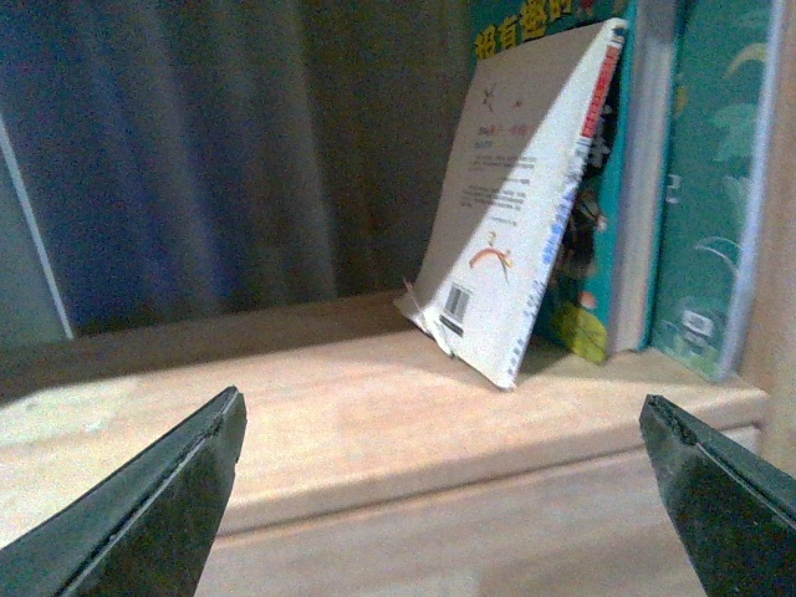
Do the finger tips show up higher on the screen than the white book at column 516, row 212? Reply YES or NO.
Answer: NO.
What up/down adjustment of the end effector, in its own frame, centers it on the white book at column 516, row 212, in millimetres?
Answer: The TCP, moving up or down in gripper coordinates to center on the white book at column 516, row 212, needs to go 31 mm down.
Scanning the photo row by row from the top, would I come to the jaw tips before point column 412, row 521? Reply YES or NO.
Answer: YES.
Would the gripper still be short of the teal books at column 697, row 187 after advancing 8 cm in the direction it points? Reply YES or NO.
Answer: YES
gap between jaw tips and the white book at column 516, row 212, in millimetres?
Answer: The gap between the jaw tips and the white book at column 516, row 212 is about 219 mm.
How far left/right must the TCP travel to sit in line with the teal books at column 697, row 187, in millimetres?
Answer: To line the gripper up with the teal books at column 697, row 187, it needs to move 155 mm to the right.
